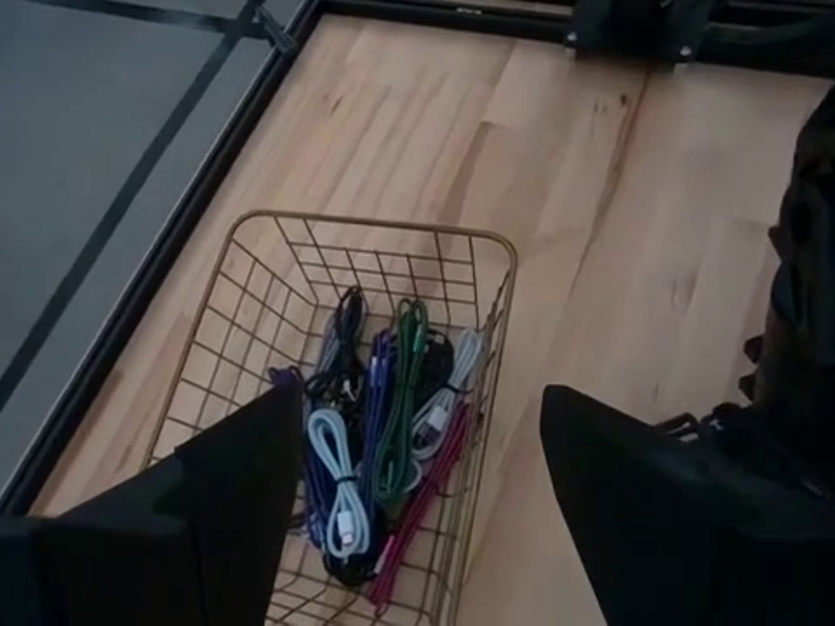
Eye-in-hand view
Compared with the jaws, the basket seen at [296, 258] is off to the left.
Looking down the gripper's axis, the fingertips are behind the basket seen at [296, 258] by 415 millimeters.
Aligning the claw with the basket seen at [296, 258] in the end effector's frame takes 89 millimeters left and 71 millimeters down.
